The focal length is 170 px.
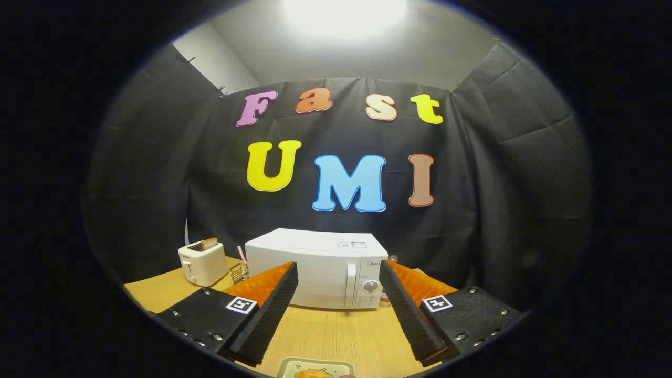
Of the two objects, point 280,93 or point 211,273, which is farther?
point 280,93

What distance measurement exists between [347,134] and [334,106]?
0.764 feet

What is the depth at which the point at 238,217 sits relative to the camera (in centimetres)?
81.1

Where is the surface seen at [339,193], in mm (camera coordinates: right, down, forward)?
(-4, -12, 811)

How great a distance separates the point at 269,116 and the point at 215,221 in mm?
789

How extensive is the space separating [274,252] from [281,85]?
3.972ft

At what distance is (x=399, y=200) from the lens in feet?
2.577

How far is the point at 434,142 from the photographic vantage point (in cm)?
79.7

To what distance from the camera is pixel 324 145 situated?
847mm

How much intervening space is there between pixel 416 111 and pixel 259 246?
3.512ft

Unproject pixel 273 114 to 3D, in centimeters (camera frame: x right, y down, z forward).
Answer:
(-41.8, -58.2, 89.4)

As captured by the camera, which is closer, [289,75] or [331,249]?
[331,249]

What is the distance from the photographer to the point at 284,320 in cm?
33.1

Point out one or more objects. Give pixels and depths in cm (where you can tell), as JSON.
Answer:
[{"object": "microwave", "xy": [315, 270], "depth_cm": 39.5}, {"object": "tabletop", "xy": [336, 336]}]

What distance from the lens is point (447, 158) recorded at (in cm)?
77.1

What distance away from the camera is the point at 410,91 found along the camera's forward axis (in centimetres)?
85.1

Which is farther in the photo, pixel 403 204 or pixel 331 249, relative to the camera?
pixel 403 204

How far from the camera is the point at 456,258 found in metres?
0.685
